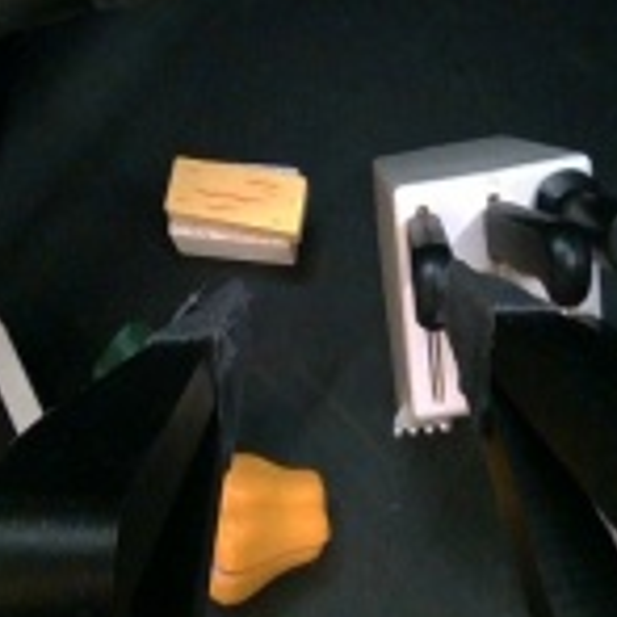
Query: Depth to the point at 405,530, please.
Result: 32.0 cm
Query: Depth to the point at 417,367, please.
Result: 23.7 cm
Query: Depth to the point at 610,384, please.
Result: 9.2 cm
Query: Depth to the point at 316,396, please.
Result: 34.4 cm
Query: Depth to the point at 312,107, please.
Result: 38.9 cm
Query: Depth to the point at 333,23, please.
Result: 40.3 cm
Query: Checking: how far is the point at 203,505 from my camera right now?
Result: 11.7 cm
